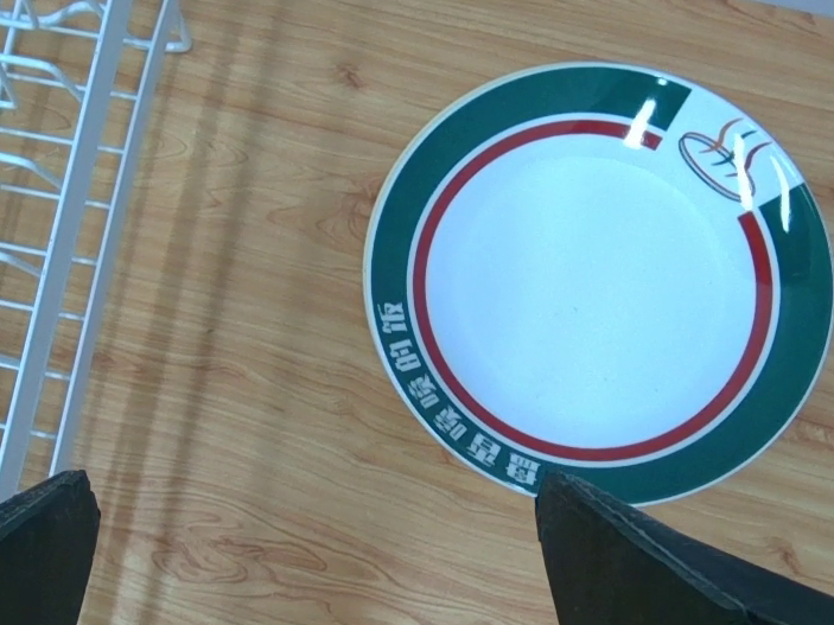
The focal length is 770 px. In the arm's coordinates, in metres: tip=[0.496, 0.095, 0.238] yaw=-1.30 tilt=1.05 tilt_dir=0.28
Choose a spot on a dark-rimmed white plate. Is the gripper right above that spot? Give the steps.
Dark-rimmed white plate: pixel (599, 281)
Spot straight below the gripper: (334, 514)
Offset right in the image ≈ 0.124 m
Offset up in the image ≈ 0.104 m
Image right, in the arm's axes = (cos(yaw), sin(yaw)) = (cos(-1.30), sin(-1.30)) = (0.267, -0.964)
Image up, in the arm's axes = (-sin(yaw), cos(yaw)) = (0.964, 0.267)
Move = offset right * image right + offset up * image up = 0.124 * (0.267, -0.964) + 0.104 * (0.964, 0.267) = (0.133, -0.092) m
Target = tip + move = (0.496, 0.095) + (0.133, -0.092) = (0.629, 0.003) m
Length of the move = sqrt(0.133^2 + (-0.092)^2) = 0.162 m
Lined up (within 0.02 m)? 0.162 >= 0.02, so no
